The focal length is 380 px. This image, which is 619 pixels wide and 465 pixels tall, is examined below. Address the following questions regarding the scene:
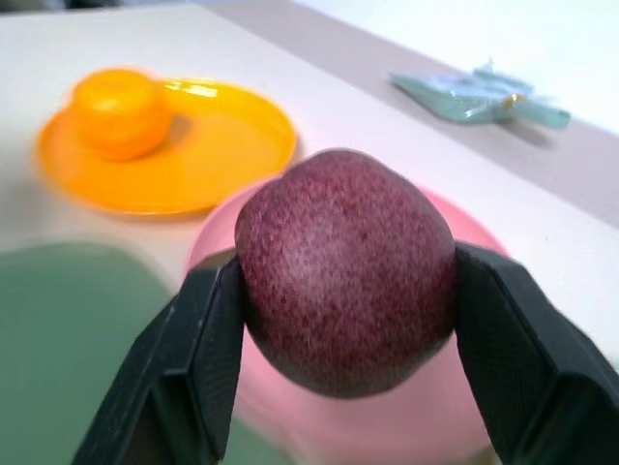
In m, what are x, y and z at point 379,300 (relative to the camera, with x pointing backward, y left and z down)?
(-0.078, -0.015, 0.014)

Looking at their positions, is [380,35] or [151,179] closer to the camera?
[151,179]

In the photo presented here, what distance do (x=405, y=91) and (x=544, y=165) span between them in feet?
0.61

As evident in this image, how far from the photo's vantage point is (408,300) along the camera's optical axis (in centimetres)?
7.9

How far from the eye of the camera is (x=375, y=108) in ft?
1.42

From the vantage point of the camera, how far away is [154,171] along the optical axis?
0.30m

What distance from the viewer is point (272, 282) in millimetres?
82

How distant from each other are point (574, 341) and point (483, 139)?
0.39 meters

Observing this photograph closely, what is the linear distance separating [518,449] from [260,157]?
288mm

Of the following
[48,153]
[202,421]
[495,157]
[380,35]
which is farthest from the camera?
[380,35]

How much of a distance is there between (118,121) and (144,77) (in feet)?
0.17

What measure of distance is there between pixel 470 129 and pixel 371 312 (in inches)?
15.83

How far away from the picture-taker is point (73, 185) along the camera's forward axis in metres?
0.27

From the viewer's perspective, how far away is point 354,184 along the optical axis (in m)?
0.09

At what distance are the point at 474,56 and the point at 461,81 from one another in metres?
0.09

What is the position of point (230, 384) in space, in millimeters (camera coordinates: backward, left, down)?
(-76, 15, 30)

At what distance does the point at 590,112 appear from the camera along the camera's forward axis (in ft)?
1.53

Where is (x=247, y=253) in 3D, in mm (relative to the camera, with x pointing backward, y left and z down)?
(-88, 13, 5)

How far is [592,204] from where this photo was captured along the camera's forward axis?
0.33 metres

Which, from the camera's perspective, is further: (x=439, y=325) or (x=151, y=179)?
(x=151, y=179)

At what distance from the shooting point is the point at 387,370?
81 millimetres

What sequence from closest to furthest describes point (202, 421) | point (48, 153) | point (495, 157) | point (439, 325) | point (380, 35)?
point (202, 421) < point (439, 325) < point (48, 153) < point (495, 157) < point (380, 35)

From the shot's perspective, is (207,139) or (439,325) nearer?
(439,325)
